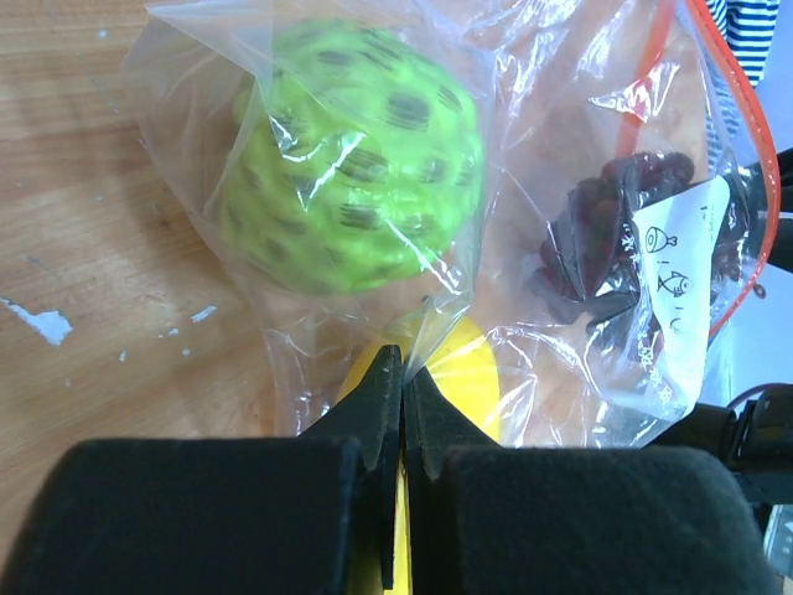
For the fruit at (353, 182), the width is 2.4 inches.
